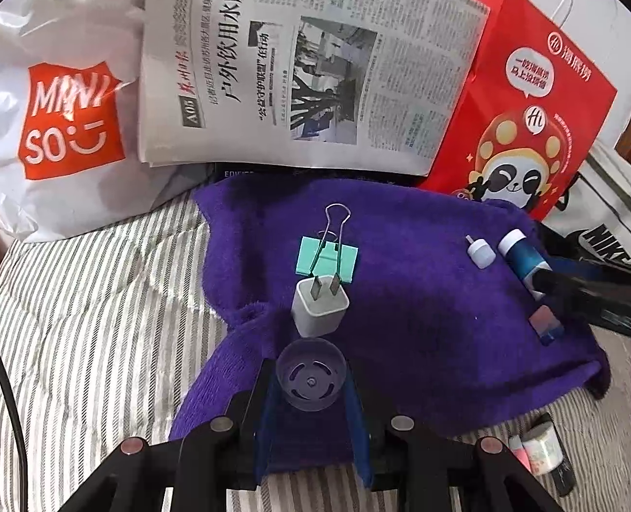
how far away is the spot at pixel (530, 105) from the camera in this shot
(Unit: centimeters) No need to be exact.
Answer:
22 centimeters or so.
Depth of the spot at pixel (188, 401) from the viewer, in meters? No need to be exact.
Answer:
Maybe 0.12 meters.
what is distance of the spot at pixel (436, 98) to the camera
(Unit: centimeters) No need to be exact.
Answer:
About 23 centimeters.
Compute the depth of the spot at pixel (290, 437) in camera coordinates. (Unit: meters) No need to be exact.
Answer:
Close to 0.14 meters.
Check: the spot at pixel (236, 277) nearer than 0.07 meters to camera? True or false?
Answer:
false
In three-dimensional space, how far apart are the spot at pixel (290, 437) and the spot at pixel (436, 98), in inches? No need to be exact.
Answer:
That's roughly 11 inches.
